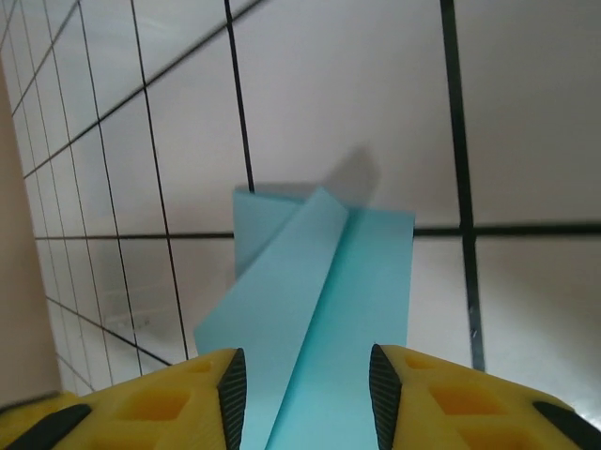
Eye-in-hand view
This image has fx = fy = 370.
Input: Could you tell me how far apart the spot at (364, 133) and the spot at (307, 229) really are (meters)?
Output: 0.043
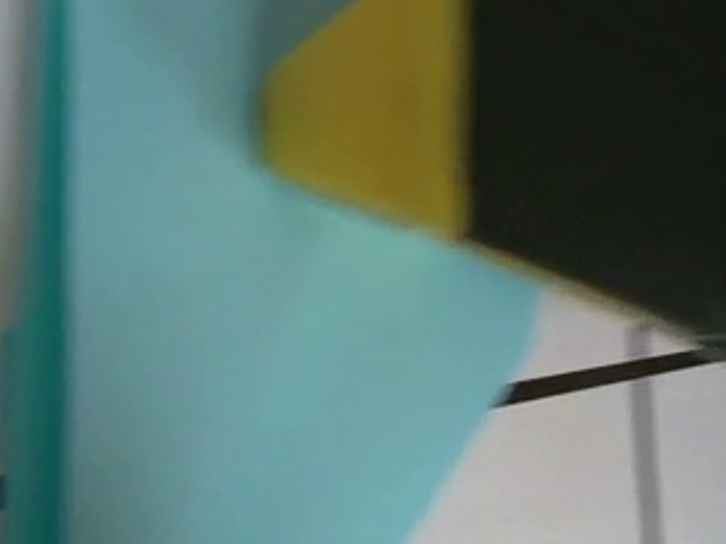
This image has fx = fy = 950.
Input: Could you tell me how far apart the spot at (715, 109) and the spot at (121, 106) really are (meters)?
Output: 0.073
